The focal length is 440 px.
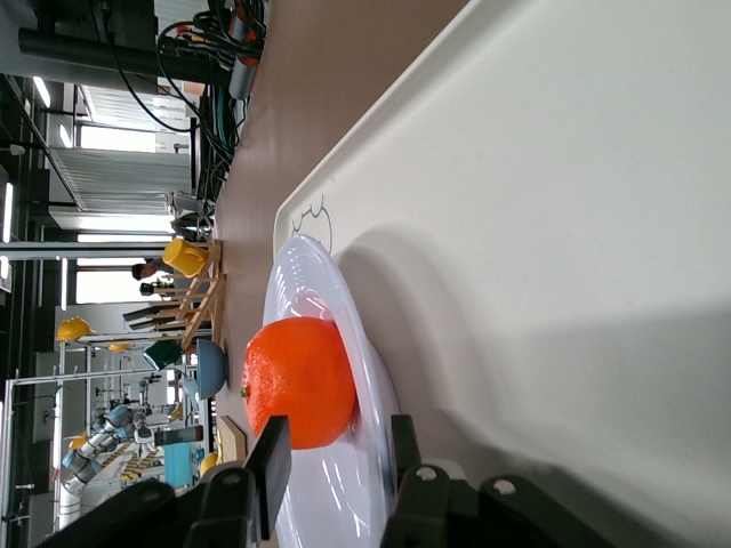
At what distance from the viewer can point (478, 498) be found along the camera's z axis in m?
0.111

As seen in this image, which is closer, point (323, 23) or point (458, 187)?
point (458, 187)

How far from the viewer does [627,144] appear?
0.101 meters

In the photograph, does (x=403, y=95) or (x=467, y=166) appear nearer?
(x=467, y=166)

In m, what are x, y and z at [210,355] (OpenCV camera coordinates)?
(-0.338, 0.171, 0.945)

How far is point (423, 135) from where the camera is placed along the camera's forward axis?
0.186 meters

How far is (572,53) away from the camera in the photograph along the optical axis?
115 mm

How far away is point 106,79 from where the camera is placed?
0.788 metres

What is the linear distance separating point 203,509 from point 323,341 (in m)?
0.128

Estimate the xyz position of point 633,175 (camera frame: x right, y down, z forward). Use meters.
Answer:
(0.061, -0.023, 0.100)

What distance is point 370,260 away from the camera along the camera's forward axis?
9.43 inches

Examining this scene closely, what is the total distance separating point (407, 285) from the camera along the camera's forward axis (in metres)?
0.202

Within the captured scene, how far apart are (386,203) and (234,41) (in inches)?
18.64

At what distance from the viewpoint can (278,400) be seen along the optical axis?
213 millimetres

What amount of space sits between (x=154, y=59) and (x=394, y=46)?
724 millimetres

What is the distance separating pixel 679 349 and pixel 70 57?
940mm

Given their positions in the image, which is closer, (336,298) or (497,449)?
(497,449)
